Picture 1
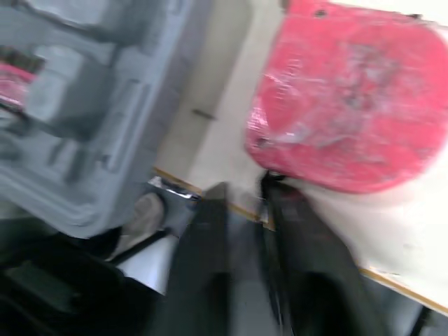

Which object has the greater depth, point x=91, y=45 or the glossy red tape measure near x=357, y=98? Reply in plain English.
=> Of point x=91, y=45 and the glossy red tape measure near x=357, y=98, the camera is farther from point x=91, y=45.
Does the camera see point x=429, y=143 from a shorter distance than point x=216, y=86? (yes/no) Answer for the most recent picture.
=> Yes
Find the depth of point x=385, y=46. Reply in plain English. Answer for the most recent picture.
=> Point x=385, y=46 lies at roughly 7.8 centimetres from the camera.
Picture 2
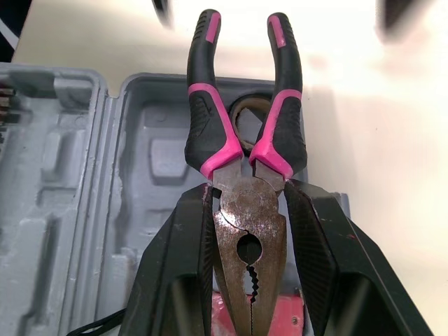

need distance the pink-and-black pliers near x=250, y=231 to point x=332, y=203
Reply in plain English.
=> Between the pink-and-black pliers near x=250, y=231 and point x=332, y=203, the distance is 2.7 centimetres.
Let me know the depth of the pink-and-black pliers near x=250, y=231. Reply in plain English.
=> The pink-and-black pliers near x=250, y=231 are at a depth of 8.7 centimetres.
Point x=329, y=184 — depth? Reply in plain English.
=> Looking through the camera, point x=329, y=184 is about 18.6 centimetres away.
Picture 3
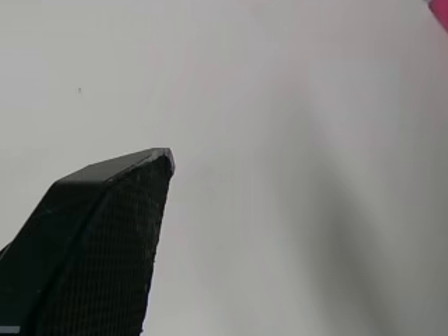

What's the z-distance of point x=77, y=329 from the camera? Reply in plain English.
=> From where the picture was taken, point x=77, y=329 is about 6.7 centimetres away.
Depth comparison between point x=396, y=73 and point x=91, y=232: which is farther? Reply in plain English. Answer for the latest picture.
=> In terms of distance to the camera, between point x=396, y=73 and point x=91, y=232 the larger belongs to point x=396, y=73.
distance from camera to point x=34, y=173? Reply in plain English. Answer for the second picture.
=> Point x=34, y=173 appears at a camera distance of 16.5 centimetres.
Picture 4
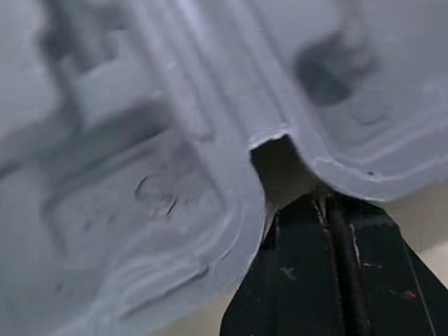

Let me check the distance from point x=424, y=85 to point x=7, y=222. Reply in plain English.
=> The segment joining point x=424, y=85 and point x=7, y=222 has a length of 9.0 centimetres.
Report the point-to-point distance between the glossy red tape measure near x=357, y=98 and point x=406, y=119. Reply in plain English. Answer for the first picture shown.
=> The real-world distance between the glossy red tape measure near x=357, y=98 and point x=406, y=119 is approximately 1.5 centimetres.
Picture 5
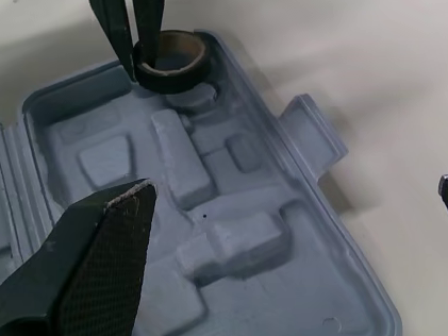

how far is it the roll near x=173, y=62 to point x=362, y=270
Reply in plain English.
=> Going straight from the roll near x=173, y=62 to point x=362, y=270 covers 14.5 centimetres.
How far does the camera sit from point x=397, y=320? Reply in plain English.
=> Seen from the camera, point x=397, y=320 lies at a depth of 16.2 centimetres.
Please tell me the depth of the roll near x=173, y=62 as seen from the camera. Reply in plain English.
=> The photo places the roll near x=173, y=62 at a depth of 23.1 centimetres.
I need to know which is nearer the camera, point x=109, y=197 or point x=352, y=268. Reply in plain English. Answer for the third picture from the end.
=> In the comparison between point x=109, y=197 and point x=352, y=268, the closer to the camera is point x=109, y=197.
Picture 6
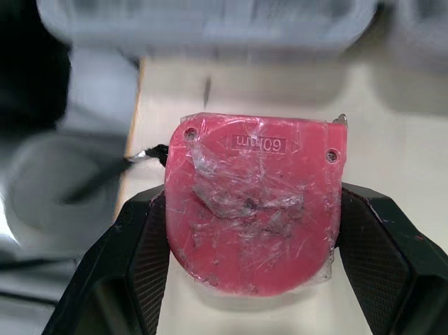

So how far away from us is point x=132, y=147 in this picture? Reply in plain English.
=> In this image, the depth of point x=132, y=147 is roughly 10.6 centimetres.
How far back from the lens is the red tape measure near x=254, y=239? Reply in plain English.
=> Along the camera's viewing axis, the red tape measure near x=254, y=239 is 8.2 centimetres out.
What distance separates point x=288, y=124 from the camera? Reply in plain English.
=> Measured from the camera, point x=288, y=124 is 8.6 centimetres away.
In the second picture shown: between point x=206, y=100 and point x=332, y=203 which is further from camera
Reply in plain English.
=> Given point x=206, y=100 and point x=332, y=203, the farther one from the lens is point x=206, y=100.
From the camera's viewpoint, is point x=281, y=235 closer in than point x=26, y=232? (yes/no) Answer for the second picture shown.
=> Yes
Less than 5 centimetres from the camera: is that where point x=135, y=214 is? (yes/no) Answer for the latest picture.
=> No
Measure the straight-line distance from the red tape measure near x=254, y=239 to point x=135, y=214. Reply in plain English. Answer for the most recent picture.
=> The red tape measure near x=254, y=239 and point x=135, y=214 are 3.5 centimetres apart.
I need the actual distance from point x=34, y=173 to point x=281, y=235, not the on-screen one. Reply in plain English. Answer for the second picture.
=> The real-world distance between point x=34, y=173 and point x=281, y=235 is approximately 15.6 centimetres.
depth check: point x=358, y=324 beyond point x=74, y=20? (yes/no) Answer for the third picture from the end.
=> No
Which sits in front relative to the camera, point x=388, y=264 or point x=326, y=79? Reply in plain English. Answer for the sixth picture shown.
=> Comparing point x=388, y=264 and point x=326, y=79, the smaller distance from the camera belongs to point x=388, y=264.
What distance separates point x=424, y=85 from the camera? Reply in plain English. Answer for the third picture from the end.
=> The camera is separated from point x=424, y=85 by 9.4 centimetres.
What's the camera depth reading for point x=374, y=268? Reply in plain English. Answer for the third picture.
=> The z-distance from the camera to point x=374, y=268 is 16.4 centimetres.
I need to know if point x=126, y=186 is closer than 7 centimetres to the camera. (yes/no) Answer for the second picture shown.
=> No
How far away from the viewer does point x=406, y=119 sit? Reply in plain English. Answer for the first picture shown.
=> Point x=406, y=119 lies at roughly 7.7 centimetres from the camera.
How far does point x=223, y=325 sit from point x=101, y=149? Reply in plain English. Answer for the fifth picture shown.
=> Point x=101, y=149 and point x=223, y=325 are 11.2 centimetres apart.
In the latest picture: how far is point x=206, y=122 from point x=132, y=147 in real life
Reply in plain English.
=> Point x=132, y=147 and point x=206, y=122 sit about 3.5 centimetres from each other.
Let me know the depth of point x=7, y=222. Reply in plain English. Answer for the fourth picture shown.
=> From the look of it, point x=7, y=222 is 10.6 centimetres from the camera.
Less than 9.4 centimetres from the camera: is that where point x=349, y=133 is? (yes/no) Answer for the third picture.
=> No
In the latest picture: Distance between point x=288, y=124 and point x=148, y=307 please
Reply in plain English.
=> Taking depth into account, point x=288, y=124 and point x=148, y=307 are 6.5 centimetres apart.
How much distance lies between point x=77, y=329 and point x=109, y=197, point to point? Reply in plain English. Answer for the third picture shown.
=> Measured in 3D, the distance from point x=77, y=329 to point x=109, y=197 is 1.7 centimetres.
